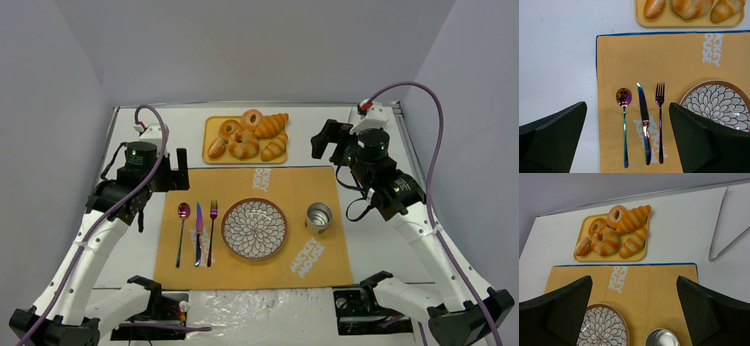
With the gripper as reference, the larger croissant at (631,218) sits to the left.
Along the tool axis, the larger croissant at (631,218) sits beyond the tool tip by 351 mm.
